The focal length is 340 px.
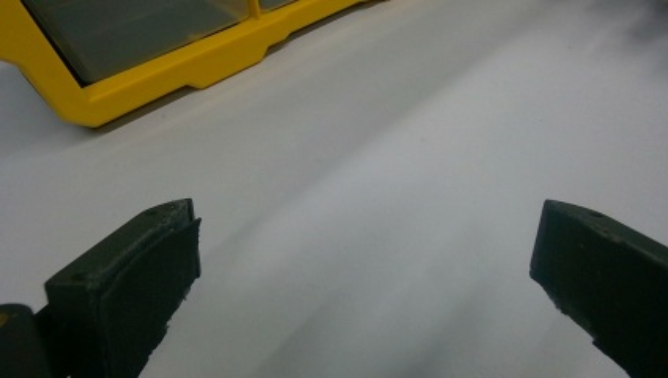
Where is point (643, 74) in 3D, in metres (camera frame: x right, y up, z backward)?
(0.208, 0.077, -0.228)

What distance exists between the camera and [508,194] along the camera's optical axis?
16.8cm

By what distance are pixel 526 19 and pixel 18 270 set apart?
374mm

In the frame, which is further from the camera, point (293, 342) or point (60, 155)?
point (60, 155)

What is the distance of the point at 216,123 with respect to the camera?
0.685 feet

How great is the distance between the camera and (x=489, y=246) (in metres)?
0.150

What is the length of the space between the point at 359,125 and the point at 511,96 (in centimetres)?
10.1

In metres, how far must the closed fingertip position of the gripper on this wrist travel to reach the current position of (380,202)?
0.055

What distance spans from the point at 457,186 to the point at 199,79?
174 millimetres

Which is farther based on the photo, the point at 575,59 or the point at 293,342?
the point at 575,59

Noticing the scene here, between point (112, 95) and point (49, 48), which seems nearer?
point (49, 48)

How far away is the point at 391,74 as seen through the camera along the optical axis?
0.237m

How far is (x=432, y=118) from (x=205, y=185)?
135 mm

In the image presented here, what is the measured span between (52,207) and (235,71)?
135 millimetres

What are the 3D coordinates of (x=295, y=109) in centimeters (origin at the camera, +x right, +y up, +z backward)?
(-2.4, 5.0, -21.6)

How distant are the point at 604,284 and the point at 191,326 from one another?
0.132 metres

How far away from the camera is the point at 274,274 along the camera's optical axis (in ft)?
0.476

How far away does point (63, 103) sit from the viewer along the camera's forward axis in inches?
6.97

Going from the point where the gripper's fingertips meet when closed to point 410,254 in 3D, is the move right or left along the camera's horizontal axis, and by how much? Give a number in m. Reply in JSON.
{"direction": "right", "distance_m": 0.024}

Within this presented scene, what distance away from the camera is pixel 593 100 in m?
0.213

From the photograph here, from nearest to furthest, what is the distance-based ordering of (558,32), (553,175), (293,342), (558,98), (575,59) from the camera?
(293,342), (553,175), (558,98), (575,59), (558,32)

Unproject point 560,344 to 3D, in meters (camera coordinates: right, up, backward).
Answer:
(0.082, -0.057, -0.124)

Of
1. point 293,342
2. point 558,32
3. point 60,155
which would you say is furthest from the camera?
point 558,32

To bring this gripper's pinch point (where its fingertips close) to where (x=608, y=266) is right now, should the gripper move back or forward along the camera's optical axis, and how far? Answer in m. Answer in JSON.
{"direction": "back", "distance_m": 0.045}

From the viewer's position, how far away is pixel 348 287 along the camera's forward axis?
14.0cm

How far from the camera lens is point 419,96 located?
22.0 centimetres

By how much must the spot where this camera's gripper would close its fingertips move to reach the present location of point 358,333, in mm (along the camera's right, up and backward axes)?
(0, -47, -15)
